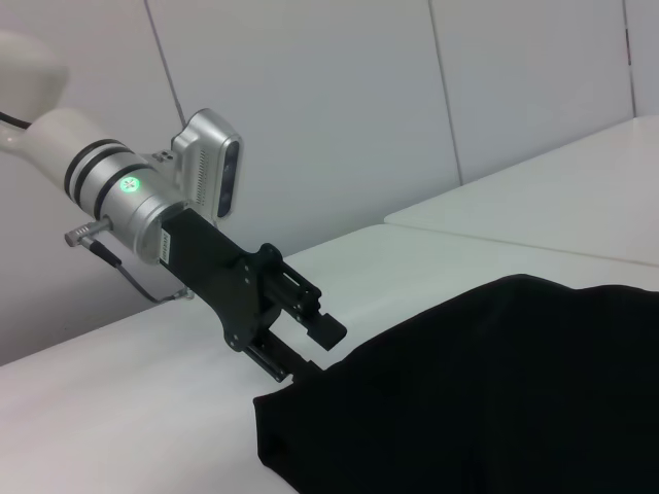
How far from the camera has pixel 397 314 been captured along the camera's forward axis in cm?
54.6

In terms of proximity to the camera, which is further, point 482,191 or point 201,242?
point 482,191

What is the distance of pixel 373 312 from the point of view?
0.566m

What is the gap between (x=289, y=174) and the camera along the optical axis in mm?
861

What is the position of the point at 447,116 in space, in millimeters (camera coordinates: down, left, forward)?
(-201, -170, 953)

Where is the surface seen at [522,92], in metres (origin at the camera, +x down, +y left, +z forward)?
(-0.251, -0.298, 1.004)

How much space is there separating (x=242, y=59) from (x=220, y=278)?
471mm

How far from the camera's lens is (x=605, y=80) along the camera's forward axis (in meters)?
1.076

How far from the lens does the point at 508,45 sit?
3.198 feet

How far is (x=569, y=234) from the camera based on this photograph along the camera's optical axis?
63.9 centimetres

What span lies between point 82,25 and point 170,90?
0.117 meters

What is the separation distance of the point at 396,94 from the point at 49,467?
2.187 feet

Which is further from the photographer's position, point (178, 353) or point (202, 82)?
point (202, 82)

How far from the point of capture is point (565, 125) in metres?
1.058

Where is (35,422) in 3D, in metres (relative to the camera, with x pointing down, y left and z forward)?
(0.143, 0.247, 0.518)

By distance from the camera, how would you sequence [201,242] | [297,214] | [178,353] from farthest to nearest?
[297,214] → [178,353] → [201,242]

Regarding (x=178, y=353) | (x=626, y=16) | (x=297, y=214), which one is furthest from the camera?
(x=626, y=16)

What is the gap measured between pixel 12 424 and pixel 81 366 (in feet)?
0.323

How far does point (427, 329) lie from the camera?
1.617 ft

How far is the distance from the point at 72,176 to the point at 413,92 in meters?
0.590

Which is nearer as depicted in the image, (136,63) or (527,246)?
(527,246)

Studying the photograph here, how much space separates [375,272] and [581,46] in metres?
0.625

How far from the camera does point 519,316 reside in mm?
480
